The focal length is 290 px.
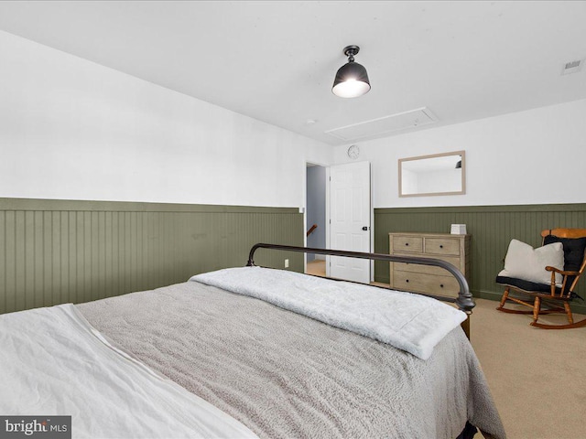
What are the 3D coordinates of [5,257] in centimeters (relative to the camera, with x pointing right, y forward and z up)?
(-217, 217, -29)

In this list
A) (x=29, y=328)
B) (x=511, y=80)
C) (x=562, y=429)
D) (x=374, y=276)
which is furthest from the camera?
(x=374, y=276)

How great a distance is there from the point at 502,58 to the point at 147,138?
3.38m

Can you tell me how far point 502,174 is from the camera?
3887 millimetres

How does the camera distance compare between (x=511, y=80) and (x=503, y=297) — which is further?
(x=503, y=297)

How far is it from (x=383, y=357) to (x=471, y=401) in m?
0.63

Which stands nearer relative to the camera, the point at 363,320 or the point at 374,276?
the point at 363,320

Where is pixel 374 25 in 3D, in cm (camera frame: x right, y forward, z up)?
(59, 208, 141)

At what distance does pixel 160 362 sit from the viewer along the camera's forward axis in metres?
0.97

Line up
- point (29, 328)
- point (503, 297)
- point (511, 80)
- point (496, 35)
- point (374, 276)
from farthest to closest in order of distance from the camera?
point (374, 276) > point (503, 297) > point (511, 80) > point (496, 35) > point (29, 328)

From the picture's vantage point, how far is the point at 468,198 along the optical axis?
4.16 metres

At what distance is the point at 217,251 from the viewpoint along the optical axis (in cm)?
357

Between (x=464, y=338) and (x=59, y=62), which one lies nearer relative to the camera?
(x=464, y=338)

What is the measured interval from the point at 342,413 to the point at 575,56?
11.4 feet

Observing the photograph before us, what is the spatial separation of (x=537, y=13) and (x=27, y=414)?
10.6ft

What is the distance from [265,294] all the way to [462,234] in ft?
11.2

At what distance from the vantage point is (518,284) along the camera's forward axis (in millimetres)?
3127

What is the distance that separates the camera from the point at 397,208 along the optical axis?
4.79 metres

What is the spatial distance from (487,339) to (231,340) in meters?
2.61

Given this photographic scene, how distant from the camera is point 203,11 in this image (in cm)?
195

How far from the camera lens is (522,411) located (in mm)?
1705

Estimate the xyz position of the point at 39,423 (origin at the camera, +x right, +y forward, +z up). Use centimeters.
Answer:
(-57, 65, -46)

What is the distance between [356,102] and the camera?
3.45 meters
